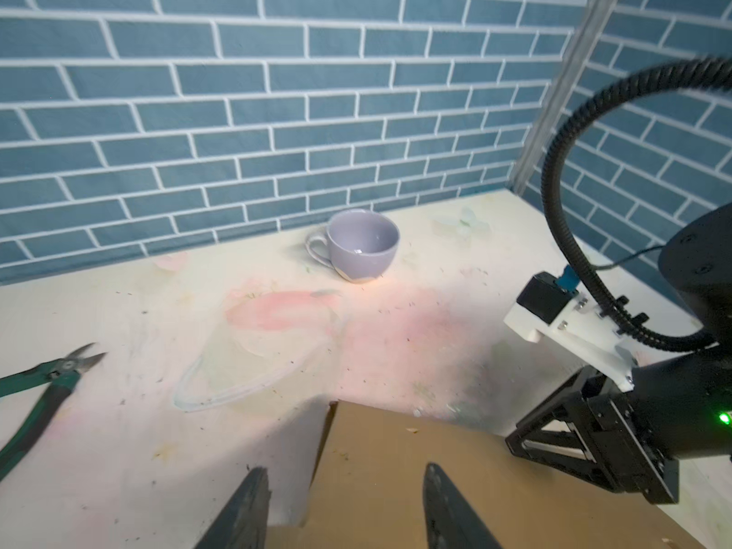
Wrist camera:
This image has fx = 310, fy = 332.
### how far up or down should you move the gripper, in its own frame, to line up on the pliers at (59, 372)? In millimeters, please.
Move the gripper 158 millimeters down.

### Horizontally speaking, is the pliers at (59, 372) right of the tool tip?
no

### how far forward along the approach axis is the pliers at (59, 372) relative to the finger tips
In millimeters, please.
Estimated 230 millimeters.

